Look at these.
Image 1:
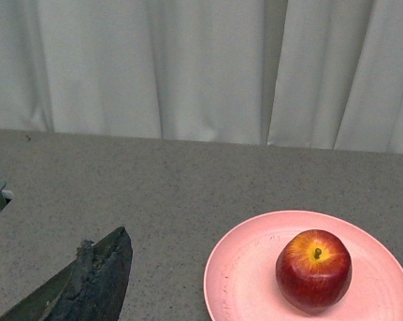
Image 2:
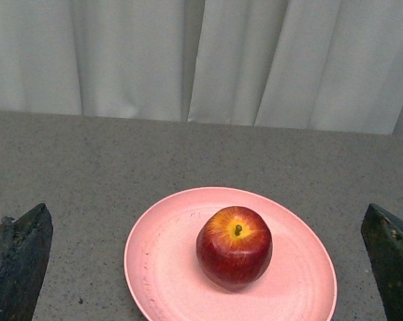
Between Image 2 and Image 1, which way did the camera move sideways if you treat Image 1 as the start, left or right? right
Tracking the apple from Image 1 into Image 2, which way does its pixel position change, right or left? left
